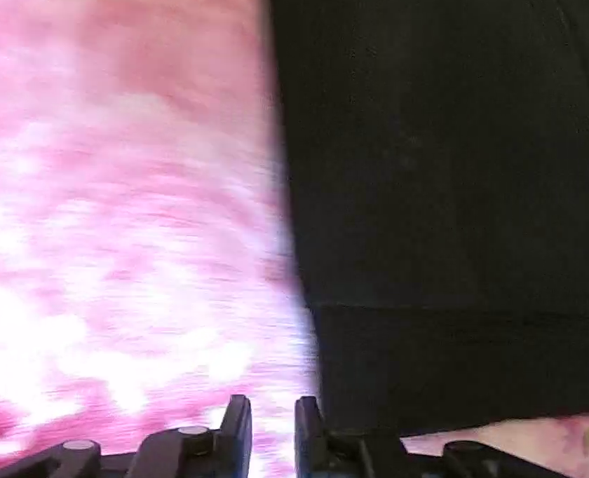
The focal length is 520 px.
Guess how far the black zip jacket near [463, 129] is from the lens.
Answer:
Approx. 27.1 cm
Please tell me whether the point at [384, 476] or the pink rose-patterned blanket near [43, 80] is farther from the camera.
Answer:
The pink rose-patterned blanket near [43, 80]
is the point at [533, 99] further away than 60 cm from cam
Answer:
No
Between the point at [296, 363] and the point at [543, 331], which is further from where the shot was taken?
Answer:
The point at [543, 331]
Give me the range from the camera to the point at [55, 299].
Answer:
Approx. 18.5 cm
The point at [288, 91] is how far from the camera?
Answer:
Approx. 24.1 cm
